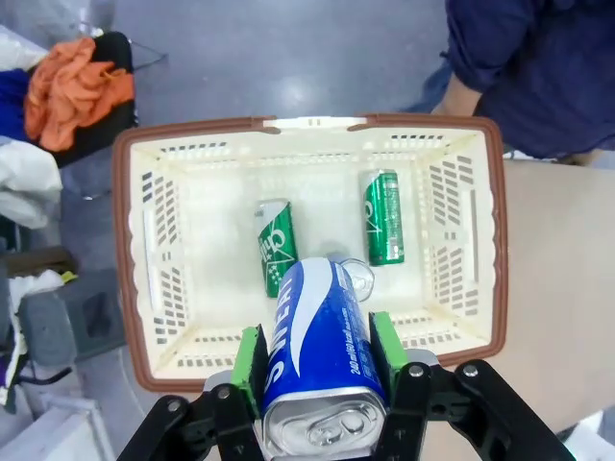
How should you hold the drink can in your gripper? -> Gently but firmly, without denting it
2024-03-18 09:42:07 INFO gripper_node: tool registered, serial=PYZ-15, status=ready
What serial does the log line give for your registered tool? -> The registered tool's serial is PYZ-15.
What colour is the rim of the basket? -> Brown
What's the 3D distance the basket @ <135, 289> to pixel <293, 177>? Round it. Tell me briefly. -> roughly 0.28 metres
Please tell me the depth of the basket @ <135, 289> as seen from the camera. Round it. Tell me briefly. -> Around 0.29 metres.
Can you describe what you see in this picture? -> A gripper holds a drink can above a plastic basket with other cans in it, while a person in dark clothing is partly visible nearby.
